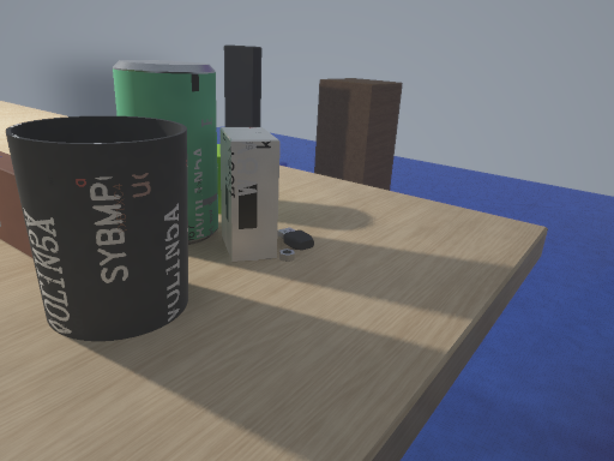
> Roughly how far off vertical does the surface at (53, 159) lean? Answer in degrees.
2 degrees.
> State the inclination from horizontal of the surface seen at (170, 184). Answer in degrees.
88 degrees.
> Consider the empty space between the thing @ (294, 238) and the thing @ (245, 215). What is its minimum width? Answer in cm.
1.0 centimetres.
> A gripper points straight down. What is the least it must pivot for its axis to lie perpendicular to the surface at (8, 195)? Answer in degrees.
90 degrees.
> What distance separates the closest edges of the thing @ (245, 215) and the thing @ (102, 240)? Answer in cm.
3.9 centimetres.
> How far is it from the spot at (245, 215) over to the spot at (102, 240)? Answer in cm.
11.1 centimetres.
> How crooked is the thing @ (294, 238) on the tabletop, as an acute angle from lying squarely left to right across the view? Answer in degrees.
54 degrees.
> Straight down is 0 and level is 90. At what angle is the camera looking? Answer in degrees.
69 degrees.
